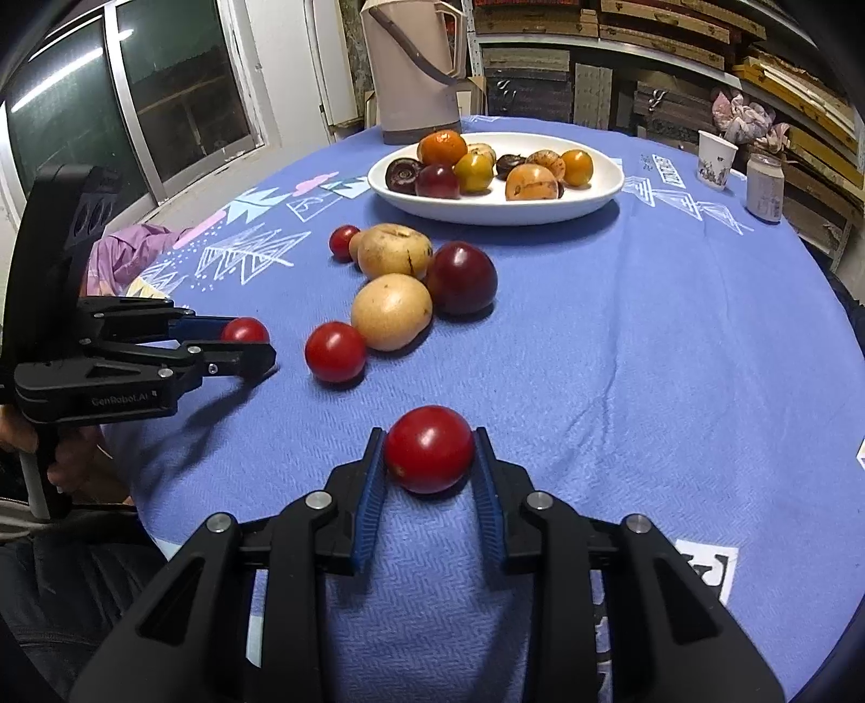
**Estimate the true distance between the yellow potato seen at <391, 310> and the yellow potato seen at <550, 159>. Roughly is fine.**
approximately 23 cm

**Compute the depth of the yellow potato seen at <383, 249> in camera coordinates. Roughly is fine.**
approximately 19 cm

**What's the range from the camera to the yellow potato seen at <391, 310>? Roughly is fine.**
approximately 16 cm

